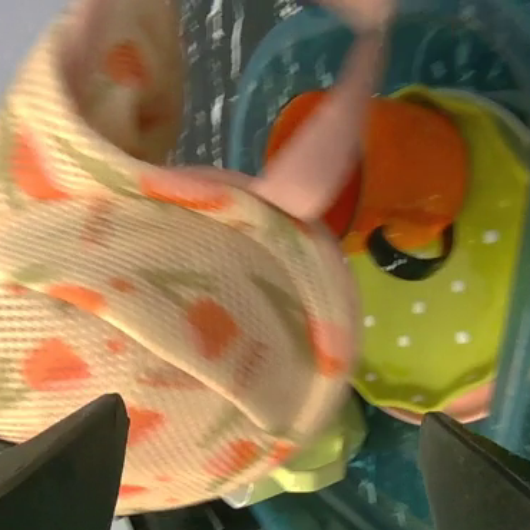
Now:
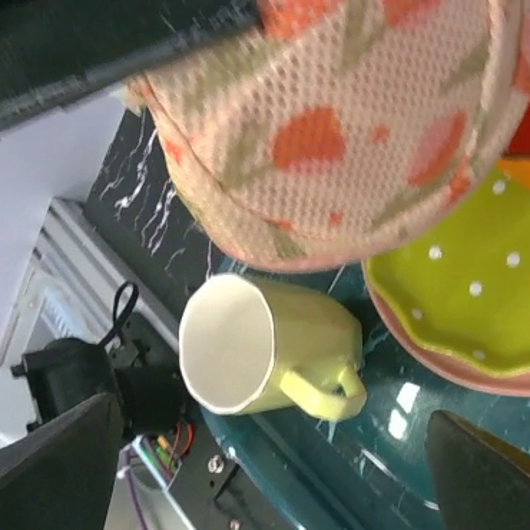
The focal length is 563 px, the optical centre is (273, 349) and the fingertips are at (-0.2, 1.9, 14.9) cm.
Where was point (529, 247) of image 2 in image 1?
[424, 294]
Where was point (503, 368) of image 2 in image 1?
[432, 404]
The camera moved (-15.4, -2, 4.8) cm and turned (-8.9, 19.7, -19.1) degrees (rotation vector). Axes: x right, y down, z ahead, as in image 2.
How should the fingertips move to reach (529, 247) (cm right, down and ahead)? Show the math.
In image 1: (424, 294)
Lens distortion: small
Without the rotation = (424, 294) rotated by (8.9, -19.7, 19.1) degrees = (255, 229)
Parallax in x = 255 − 529 = -274 px
Pixels from centre = 255 − 273 = -18 px
Depth = (focal length × move right − pixels from centre × move ahead) / parallax = (563 × (-15.4) − (-18) × 4.8) / (-274) = (-8670.2 − (-86.4)) / (-274) = -8583.8 / (-274) = 31.3 cm
Right of the camera = (x − centre x) × depth / focal length = (529 − 273) × 31.3 / 563 = 14.2 cm
Down from the camera = (y − centre y) × depth / focal length = (247 − 349) × 31.3 / 563 = -5.7 cm
From the fingertips = (right, down, depth) − fingertips = (14.2, -5.7, 31.3) − (-0.2, 1.9, 14.9) = (14.4, -7.6, 16.4) cm
Between the fingers? no
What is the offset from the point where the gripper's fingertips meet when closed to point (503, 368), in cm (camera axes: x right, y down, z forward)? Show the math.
In image 1: (432, 404)
Lens distortion: small
Without the rotation = (432, 404) rotated by (8.9, -19.7, 19.1) degrees = (226, 332)
Parallax in x = 226 − 503 = -277 px
Pixels from centre = 226 − 273 = -47 px
Depth = (focal length × move right − pixels from centre × move ahead) / parallax = (563 × (-15.4) − (-47) × 4.8) / (-277) = (-8670.2 − (-225.6)) / (-277) = -8444.6 / (-277) = 30.5 cm
Right of the camera = (x − centre x) × depth / focal length = (503 − 273) × 30.5 / 563 = 12.5 cm
Down from the camera = (y − centre y) × depth / focal length = (368 − 349) × 30.5 / 563 = 1.0 cm
From the fingertips = (right, down, depth) − fingertips = (12.5, 1.0, 30.5) − (-0.2, 1.9, 14.9) = (12.7, -0.9, 15.6) cm
Between the fingers? no
